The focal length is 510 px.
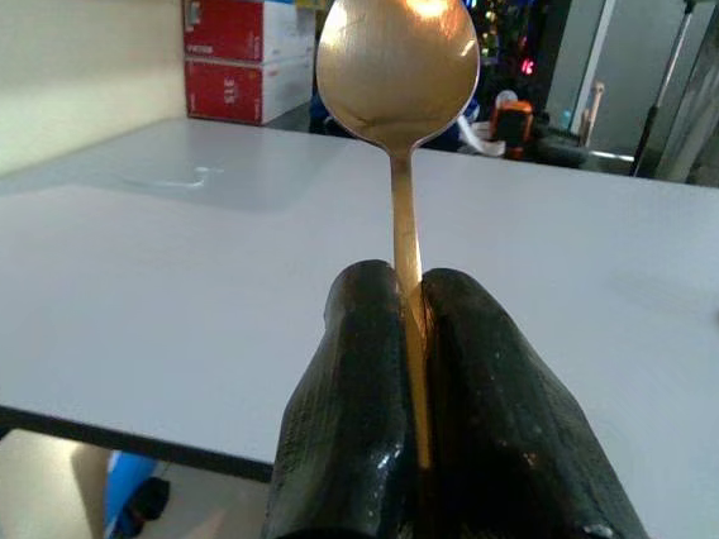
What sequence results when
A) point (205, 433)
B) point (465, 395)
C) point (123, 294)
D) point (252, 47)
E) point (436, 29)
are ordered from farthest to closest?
point (252, 47) > point (123, 294) > point (205, 433) > point (436, 29) > point (465, 395)

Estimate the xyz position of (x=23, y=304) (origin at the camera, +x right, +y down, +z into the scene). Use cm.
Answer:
(-23.5, 2.4, 36.0)

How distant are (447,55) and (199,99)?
0.907 m

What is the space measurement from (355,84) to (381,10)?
1.9 cm

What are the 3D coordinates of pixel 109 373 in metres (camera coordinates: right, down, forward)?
(-0.148, 0.062, 0.305)

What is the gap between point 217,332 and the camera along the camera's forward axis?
1.148 feet

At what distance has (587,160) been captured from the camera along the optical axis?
0.916 meters

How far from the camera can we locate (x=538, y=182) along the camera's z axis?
2.665 feet

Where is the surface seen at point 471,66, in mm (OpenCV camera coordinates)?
(28, -50, 125)

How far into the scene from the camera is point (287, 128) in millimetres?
972

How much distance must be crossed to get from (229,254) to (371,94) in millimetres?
347

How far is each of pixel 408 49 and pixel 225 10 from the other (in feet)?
2.879

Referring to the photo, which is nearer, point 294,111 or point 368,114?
point 368,114

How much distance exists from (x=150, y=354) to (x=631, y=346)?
34.0cm

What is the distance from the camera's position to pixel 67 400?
0.284 metres

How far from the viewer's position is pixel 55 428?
0.904 feet

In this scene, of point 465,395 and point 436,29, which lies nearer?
point 465,395

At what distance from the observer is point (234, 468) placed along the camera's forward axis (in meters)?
0.261

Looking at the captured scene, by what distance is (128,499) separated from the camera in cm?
94.4

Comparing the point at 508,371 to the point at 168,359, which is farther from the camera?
the point at 168,359

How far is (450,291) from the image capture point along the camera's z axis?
0.086m

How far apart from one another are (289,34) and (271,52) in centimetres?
9.4

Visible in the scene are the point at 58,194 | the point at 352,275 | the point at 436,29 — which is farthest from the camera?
the point at 58,194
